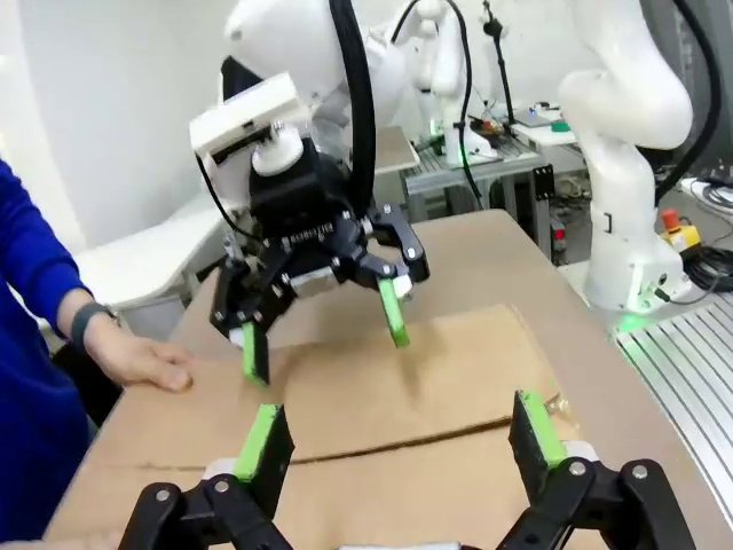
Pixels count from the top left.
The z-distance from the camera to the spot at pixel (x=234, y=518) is 8 cm.
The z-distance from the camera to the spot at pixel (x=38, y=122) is 119 cm.
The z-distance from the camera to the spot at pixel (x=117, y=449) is 26 cm.
